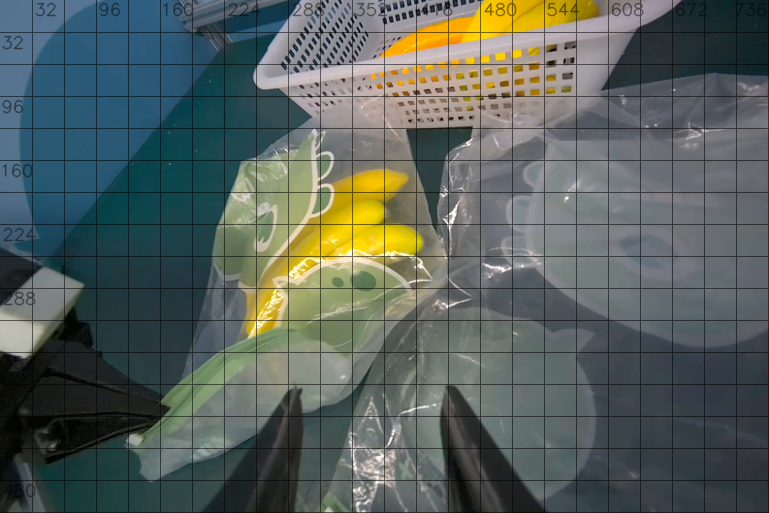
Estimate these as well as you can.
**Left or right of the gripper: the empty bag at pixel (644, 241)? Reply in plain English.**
Hmm, right.

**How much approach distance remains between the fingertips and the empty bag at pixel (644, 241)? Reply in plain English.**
Roughly 128 mm ahead of the tips.

